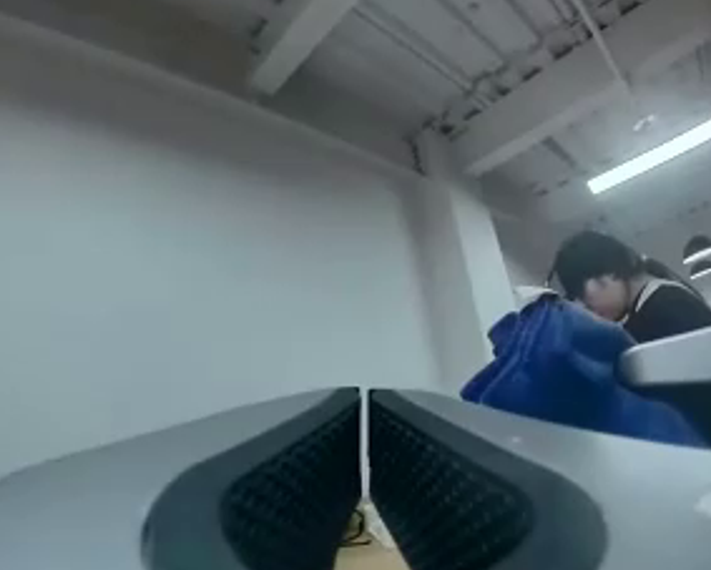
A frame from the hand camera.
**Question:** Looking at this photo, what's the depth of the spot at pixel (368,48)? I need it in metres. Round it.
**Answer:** Around 2.3 meters.

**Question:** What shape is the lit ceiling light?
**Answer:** Long, straight and narrow

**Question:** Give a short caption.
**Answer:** Gripper's view of a person in a white-walled room

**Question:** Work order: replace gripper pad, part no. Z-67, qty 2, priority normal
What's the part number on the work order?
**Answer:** The part number is Z-67.

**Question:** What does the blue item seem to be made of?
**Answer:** It seems to be made of soft fabric.

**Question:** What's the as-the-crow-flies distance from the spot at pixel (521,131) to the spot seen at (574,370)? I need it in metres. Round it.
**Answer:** Around 2.9 meters.

